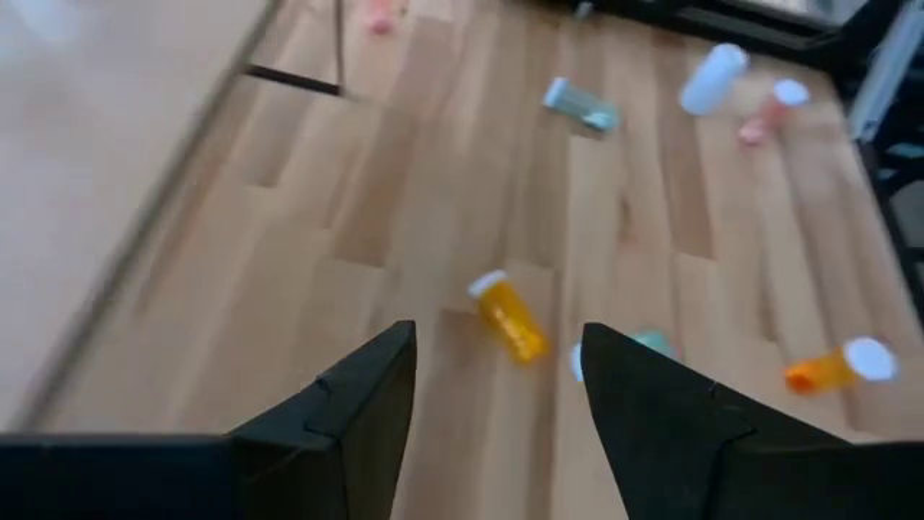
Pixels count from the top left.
Q1. If the left half of the photo were blacked out, could you still see the white cap at pixel (871,360)?
A: yes B: no
A1. A: yes

Q2. If this photo were printed on thin paper and viewed from the back against a light, which side would the white cap at pixel (871,360) be on, right or left?
A: left B: right
A2. A: left

